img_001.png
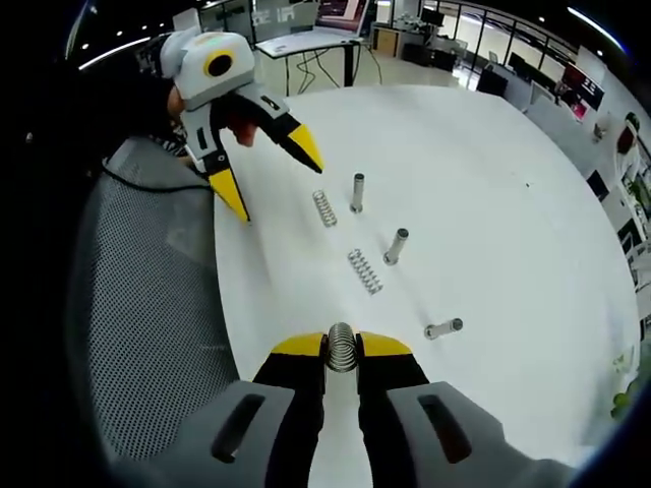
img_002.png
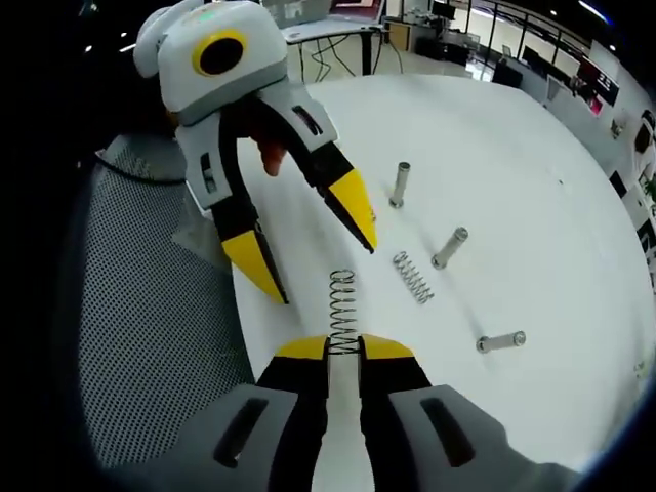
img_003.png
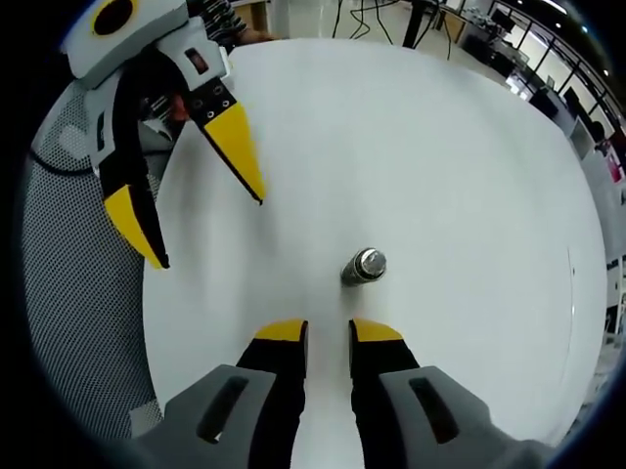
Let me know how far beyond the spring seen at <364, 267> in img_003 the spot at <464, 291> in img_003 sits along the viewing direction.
48 mm
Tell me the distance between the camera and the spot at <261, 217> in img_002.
246 mm
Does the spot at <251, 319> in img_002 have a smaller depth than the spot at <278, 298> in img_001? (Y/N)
Y
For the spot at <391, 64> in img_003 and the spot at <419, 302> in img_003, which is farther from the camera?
the spot at <391, 64> in img_003
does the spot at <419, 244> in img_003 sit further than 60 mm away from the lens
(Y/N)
Y
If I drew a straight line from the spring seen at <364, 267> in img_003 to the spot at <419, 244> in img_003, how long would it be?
84 mm
